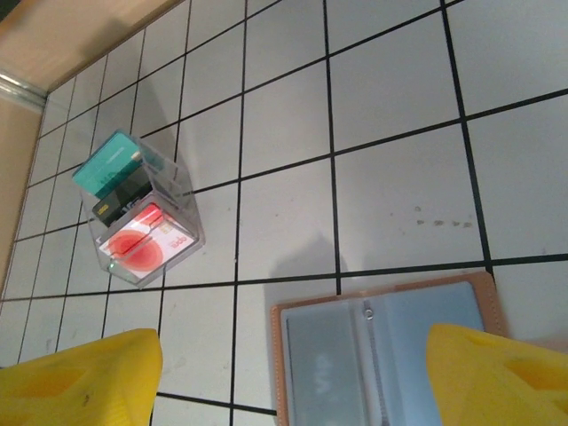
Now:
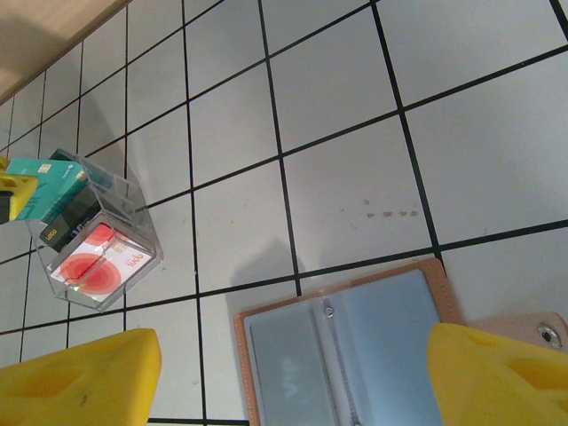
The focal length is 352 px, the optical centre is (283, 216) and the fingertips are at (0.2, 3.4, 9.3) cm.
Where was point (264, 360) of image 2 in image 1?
[297, 354]
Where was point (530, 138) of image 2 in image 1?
out of view
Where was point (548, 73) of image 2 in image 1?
out of view
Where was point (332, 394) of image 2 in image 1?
[365, 395]
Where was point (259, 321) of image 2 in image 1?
[296, 315]
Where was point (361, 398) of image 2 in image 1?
[394, 403]
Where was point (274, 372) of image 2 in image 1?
[307, 367]
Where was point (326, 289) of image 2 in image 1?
[367, 291]
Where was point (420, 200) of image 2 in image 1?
[475, 212]
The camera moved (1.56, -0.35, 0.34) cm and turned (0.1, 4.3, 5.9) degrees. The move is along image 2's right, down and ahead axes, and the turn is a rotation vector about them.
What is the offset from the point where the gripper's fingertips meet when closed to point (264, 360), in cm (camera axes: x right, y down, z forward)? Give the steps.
Same point in image 1: (297, 354)
Lens distortion: small
With the camera's turn undone = (297, 354) rotated by (-0.1, -4.3, -5.9) degrees = (285, 354)
Parallax in x = 285 - 264 = 21 px
Pixels from centre = 285 - 283 = 2 px
Depth = (focal length * move right - pixels from centre * move ahead) / parallax = (352 * 1.56 - 2 * 0.34) / 21 = (549.12 - 0.68) / 21 = 548.44 / 21 = 26.1 cm
Right of the camera ≈ -1.5 cm
Down from the camera ≈ 10.8 cm
Offset = (right, down, depth) - fingertips = (-1.5, 10.8, 26.1) - (0.2, 3.4, 9.3) = (-1.7, 7.4, 16.8) cm
If I closed now, would that point be between the fingertips? no
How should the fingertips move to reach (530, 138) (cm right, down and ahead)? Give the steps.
Same point in image 1: out of view, so can't triangulate
Depth ≈ 20.3 cm
Right of the camera ≈ 14.4 cm
Down from the camera ≈ -4.6 cm
Offset = (right, down, depth) - fingertips = (14.4, -4.6, 20.3) - (0.2, 3.4, 9.3) = (14.2, -8.0, 11.0) cm
If I closed now, would that point be between the fingertips? no
